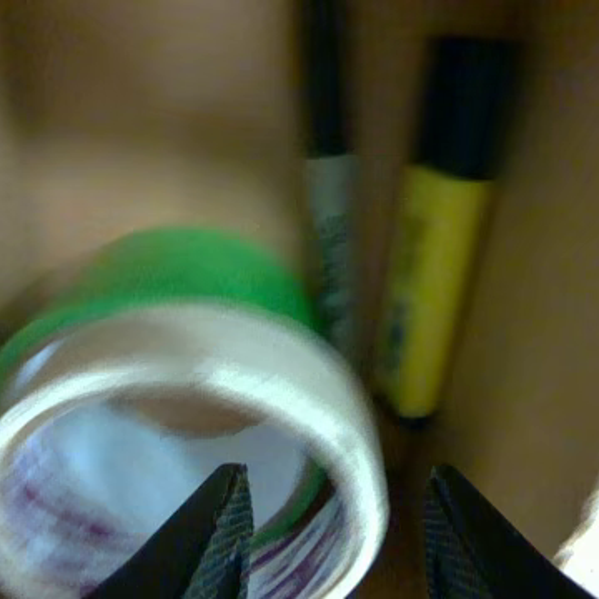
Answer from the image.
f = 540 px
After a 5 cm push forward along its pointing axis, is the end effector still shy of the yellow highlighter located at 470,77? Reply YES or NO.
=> YES
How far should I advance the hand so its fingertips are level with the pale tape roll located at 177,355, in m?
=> 0.018 m
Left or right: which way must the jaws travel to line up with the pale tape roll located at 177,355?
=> left
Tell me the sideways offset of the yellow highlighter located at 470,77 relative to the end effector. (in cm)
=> right 3.0 cm
